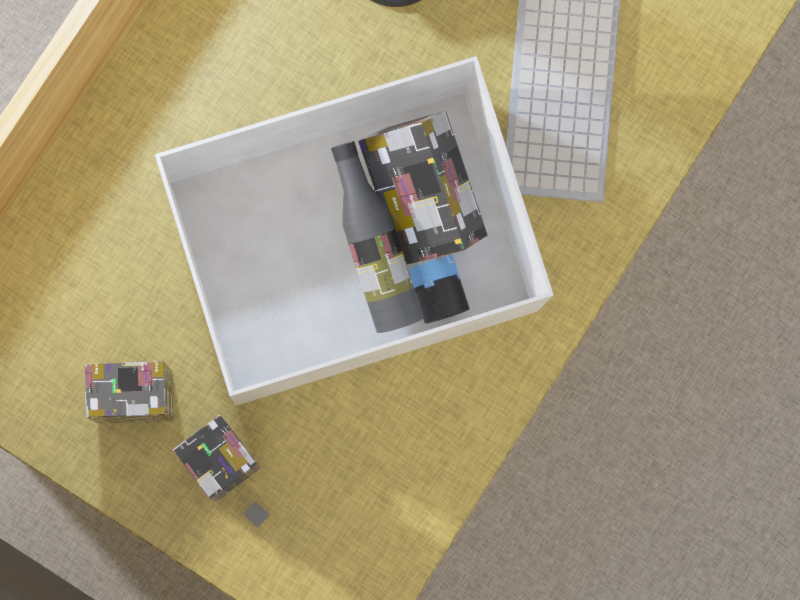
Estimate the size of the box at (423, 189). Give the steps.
Physical size ≈ 16.7 cm
Opposite edges: (401, 123), (445, 254)
Apparent size = sqrt((445 - 401)^2 + (254 - 123)^2) = 138 px
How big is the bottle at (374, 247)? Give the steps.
Physical size ≈ 23.1 cm
Opposite edges: (342, 144), (400, 327)
Apparent size = sqrt((400 - 342)^2 + (327 - 144)^2) = 192 px
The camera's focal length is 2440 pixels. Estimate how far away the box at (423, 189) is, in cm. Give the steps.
Depth = focal length * physical size / apparent size = 2440 * 16.7 / 138 = 295.3 cm
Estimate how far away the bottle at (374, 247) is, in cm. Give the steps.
Depth = focal length * physical size / apparent size = 2440 * 23.1 / 192 = 293.6 cm
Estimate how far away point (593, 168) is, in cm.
311.0
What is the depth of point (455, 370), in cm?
309.7
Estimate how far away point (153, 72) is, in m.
3.119
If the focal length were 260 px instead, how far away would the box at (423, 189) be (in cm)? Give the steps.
Depth = focal length * physical size / apparent size = 260 * 16.7 / 138 = 31.5 cm
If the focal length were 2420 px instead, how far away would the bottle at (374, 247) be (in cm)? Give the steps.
Depth = focal length * physical size / apparent size = 2420 * 23.1 / 192 = 291.2 cm
